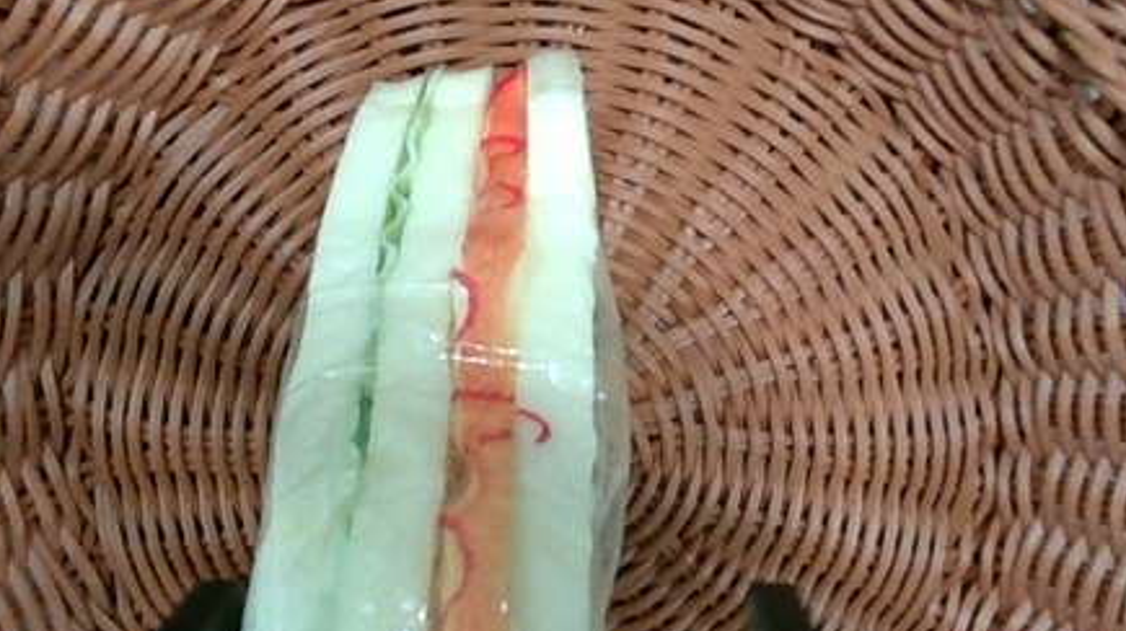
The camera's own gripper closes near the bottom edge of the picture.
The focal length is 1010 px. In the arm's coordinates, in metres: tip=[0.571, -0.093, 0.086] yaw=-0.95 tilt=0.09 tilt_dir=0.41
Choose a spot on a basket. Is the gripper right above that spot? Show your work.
Basket: at (948, 303)
Spot straight below the gripper: (504, 611)
Offset right in the picture: about 0.099 m
Offset up in the picture: about 0.042 m
Picture right, in the arm's axes = (cos(yaw), sin(yaw)) = (cos(-0.95), sin(-0.95)) = (0.582, -0.813)
Picture up, in the arm's axes = (-sin(yaw), cos(yaw)) = (0.813, 0.582)
Move = offset right * picture right + offset up * picture up = 0.099 * (0.582, -0.813) + 0.042 * (0.813, 0.582) = (0.092, -0.056) m
Target = tip + move = (0.571, -0.093) + (0.092, -0.056) = (0.663, -0.149) m
Length of the move = sqrt(0.092^2 + (-0.056)^2) = 0.108 m
Lined up (within 0.02 m)? 0.108 >= 0.02, so no
